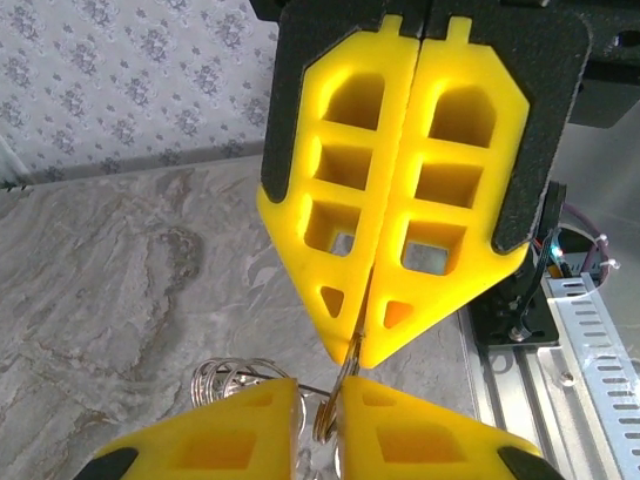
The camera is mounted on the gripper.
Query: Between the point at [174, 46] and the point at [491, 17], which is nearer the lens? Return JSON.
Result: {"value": "point at [491, 17]"}
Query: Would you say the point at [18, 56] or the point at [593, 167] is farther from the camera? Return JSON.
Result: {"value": "point at [18, 56]"}
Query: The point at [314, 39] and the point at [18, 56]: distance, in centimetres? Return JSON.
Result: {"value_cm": 78.2}
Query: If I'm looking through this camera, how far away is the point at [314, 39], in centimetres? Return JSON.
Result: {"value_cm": 8.3}
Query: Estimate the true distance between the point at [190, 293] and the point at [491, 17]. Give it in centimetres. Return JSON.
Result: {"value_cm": 49.3}
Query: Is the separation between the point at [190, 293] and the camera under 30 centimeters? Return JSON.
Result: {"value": false}
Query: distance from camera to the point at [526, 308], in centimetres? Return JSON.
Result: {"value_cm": 42.2}
